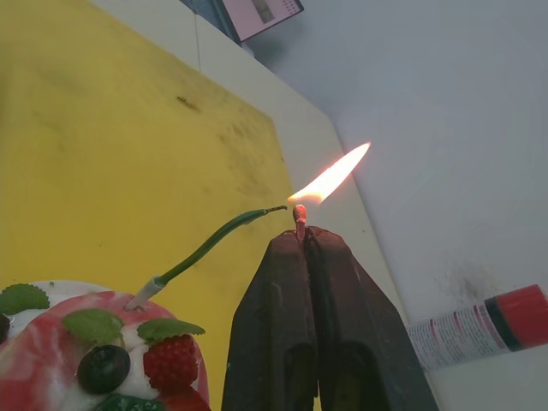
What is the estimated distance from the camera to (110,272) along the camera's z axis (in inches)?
8.26

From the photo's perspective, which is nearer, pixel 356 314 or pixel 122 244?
pixel 356 314

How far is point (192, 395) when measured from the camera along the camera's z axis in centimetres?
12.3

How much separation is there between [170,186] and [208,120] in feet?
0.439

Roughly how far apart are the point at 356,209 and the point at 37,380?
58.9 cm

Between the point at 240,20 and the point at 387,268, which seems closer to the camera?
the point at 387,268

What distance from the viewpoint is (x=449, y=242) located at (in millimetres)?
567

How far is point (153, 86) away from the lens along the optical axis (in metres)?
0.347

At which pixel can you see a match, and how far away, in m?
(300, 220), 0.105 m

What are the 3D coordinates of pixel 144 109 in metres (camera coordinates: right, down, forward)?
(-0.125, -0.091, 0.318)

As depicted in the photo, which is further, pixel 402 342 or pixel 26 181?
pixel 26 181

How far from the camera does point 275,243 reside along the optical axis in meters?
0.084

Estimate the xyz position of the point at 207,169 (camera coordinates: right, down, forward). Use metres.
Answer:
(-0.070, -0.035, 0.345)

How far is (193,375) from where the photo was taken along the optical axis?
0.122 metres

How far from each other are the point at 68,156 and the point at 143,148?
0.225ft

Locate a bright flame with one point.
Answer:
(332, 177)

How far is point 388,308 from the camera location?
0.067 metres

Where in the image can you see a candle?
(206, 248)

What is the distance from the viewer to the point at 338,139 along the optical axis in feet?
2.632

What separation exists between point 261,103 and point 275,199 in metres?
0.210
